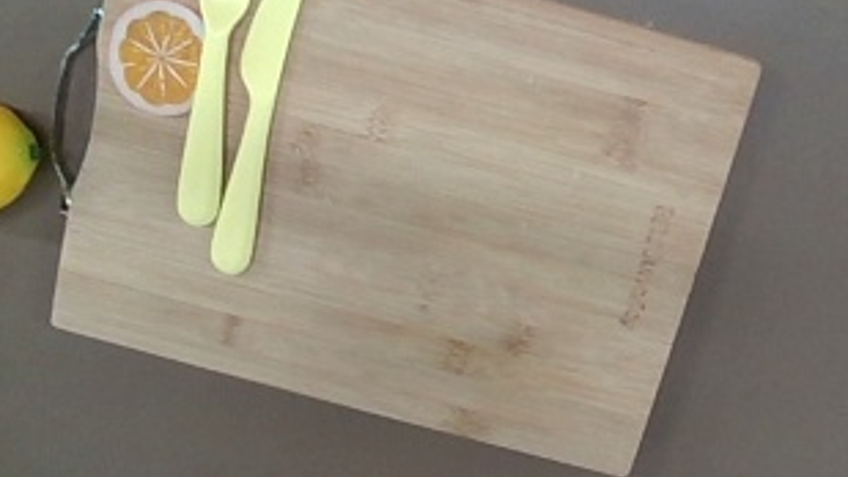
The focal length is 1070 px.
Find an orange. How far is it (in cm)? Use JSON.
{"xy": [157, 34], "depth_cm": 53.5}
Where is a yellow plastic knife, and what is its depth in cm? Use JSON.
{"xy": [273, 23], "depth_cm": 53.3}
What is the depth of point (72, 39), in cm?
55.0
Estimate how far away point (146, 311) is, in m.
0.574
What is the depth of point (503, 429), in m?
0.585
